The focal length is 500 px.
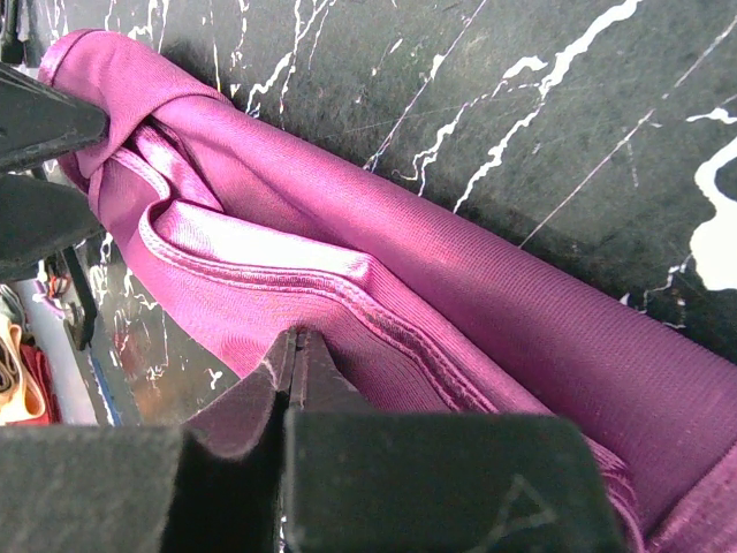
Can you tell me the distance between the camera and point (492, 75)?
9.9 centimetres

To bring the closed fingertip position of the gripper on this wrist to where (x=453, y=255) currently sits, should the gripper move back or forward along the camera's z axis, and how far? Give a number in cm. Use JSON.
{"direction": "back", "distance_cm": 4.3}

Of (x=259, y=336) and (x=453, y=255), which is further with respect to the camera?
(x=259, y=336)

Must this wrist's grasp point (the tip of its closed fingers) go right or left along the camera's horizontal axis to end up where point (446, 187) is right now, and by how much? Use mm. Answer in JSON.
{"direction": "right", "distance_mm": 38}

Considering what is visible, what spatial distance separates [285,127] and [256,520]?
0.388 ft

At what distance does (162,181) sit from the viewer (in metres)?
0.18

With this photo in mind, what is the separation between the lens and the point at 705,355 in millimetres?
81

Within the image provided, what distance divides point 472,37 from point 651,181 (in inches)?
1.71

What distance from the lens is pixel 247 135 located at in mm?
143

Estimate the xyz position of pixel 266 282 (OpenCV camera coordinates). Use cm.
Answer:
(-2.9, 0.2, 13.7)

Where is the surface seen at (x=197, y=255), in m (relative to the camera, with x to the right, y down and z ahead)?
(-0.054, -0.007, 0.153)

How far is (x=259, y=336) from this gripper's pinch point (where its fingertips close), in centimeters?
1.3

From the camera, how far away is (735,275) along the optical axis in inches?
3.08

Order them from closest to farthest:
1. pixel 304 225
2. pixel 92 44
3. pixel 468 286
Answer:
1. pixel 468 286
2. pixel 304 225
3. pixel 92 44

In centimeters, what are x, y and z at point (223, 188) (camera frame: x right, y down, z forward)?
(-4.8, -2.9, 16.2)

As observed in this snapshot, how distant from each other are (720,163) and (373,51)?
75 millimetres

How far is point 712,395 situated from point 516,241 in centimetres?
4.1

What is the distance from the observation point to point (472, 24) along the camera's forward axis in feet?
0.33

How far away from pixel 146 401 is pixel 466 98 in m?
0.28

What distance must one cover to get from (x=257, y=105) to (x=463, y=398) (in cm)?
11.0

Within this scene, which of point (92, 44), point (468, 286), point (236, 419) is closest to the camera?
point (236, 419)

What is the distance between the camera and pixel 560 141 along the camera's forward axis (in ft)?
0.30

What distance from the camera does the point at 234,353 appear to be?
166 millimetres

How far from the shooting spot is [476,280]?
0.337 feet

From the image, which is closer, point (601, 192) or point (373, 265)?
point (601, 192)

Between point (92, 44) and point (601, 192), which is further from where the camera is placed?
point (92, 44)

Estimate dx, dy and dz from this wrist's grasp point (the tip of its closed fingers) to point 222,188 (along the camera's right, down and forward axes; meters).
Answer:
(-0.027, -0.048, 0.014)
